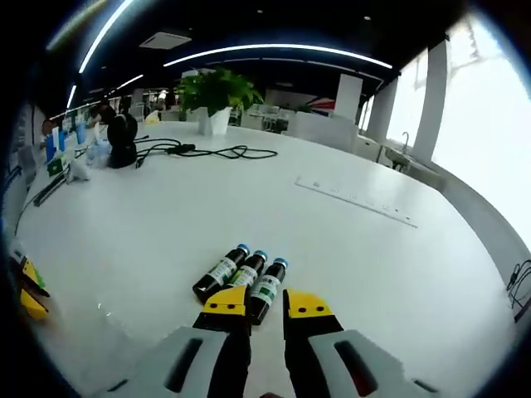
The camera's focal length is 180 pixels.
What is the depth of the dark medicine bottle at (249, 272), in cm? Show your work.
True size ≈ 1.9 cm
Edges: (240, 266), (257, 279)
Apparent size = sqrt((257 - 240)^2 + (279 - 266)^2) = 21 px
Distance = focal length * true size / apparent size = 180 * 1.9 / 21 = 16.3 cm
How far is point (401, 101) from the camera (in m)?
2.62
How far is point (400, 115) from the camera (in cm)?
269.8
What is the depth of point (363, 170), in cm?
59.0
